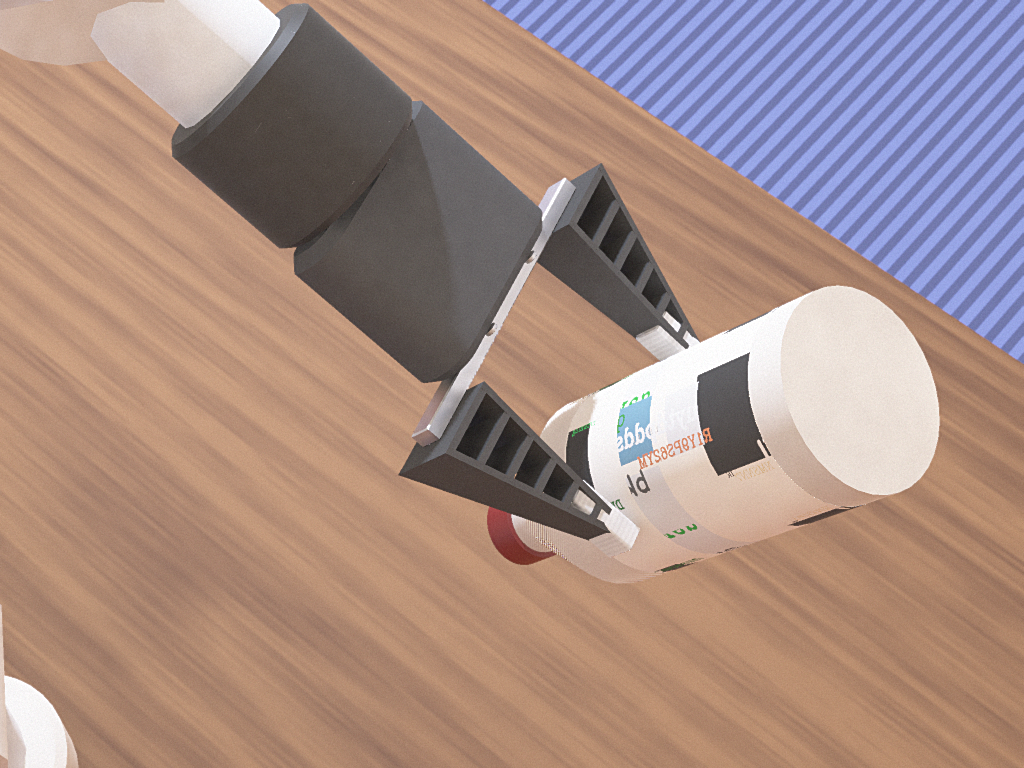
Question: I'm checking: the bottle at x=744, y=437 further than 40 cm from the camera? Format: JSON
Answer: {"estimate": true}

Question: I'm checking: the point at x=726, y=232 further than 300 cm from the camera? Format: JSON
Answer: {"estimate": false}

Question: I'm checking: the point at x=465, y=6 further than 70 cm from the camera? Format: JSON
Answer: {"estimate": true}

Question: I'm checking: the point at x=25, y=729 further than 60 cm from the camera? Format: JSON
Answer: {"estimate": true}

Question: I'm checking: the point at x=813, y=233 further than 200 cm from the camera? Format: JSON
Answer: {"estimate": false}

